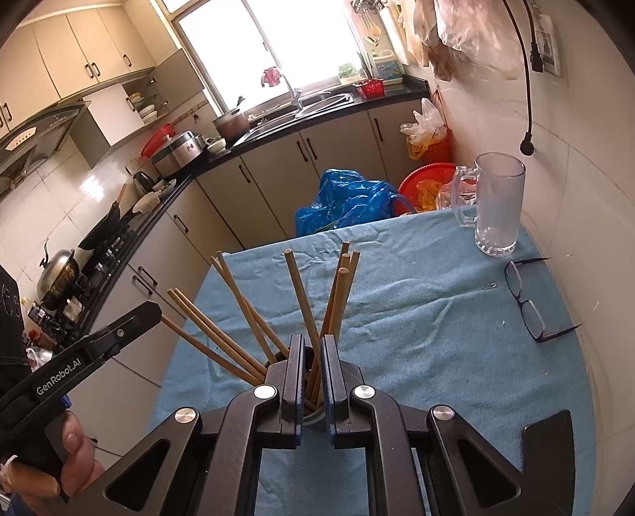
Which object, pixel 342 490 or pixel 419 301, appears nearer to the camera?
pixel 342 490

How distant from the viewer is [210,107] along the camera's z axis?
1565mm

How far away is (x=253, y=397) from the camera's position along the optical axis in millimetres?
71

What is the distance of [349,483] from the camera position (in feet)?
0.668

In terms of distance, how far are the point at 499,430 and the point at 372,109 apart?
4.272 feet

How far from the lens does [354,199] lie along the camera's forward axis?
691mm

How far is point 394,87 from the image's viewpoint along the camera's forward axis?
115.7 cm

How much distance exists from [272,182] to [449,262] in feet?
4.107

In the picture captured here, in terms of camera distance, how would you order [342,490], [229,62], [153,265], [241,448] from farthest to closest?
[229,62], [153,265], [342,490], [241,448]

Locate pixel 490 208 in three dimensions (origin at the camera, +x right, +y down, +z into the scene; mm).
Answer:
(256, -77, 312)

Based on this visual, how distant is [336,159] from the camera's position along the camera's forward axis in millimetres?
1309

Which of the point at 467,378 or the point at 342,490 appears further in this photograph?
the point at 467,378

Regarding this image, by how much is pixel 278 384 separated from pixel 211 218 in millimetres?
1626

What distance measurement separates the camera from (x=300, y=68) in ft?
4.722

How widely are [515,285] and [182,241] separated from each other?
1418 millimetres

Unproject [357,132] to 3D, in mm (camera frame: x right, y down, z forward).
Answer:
(209, -645, 1193)

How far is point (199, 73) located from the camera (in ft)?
4.530

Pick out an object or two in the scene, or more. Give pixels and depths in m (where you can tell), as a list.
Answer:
- chopstick [339,287]: 0.178 m
- cup [314,419]
- glass mug [499,204]
